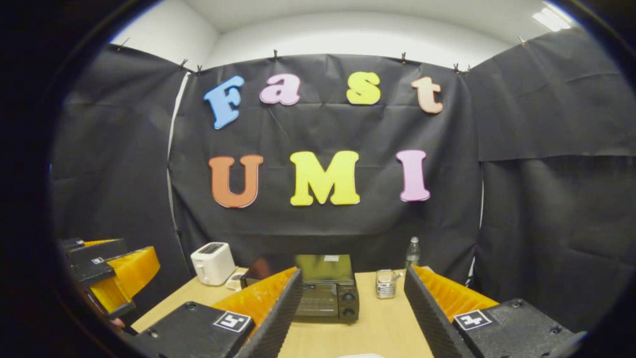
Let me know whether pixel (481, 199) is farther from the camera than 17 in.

Yes

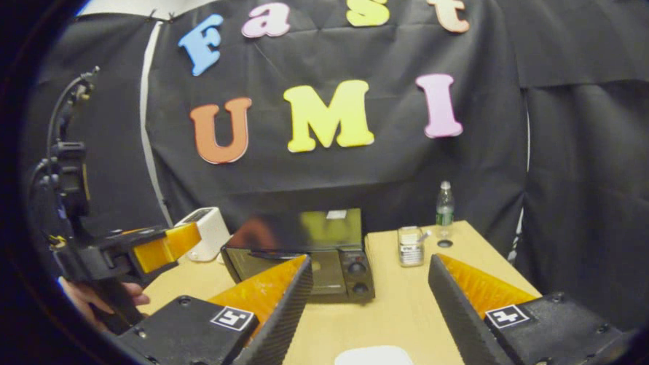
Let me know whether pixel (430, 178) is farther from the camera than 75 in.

No

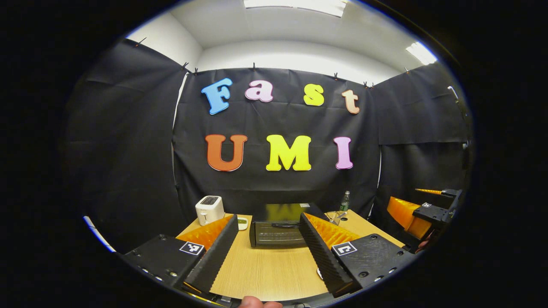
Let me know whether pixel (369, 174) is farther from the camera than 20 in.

Yes

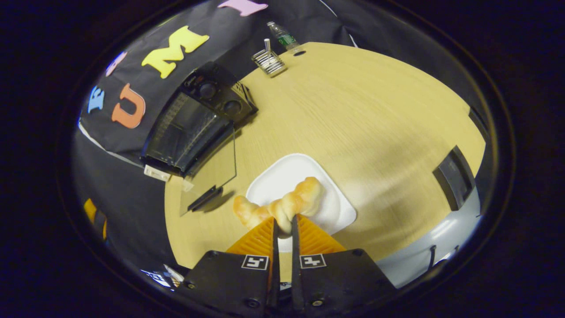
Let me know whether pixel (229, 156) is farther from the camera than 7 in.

Yes

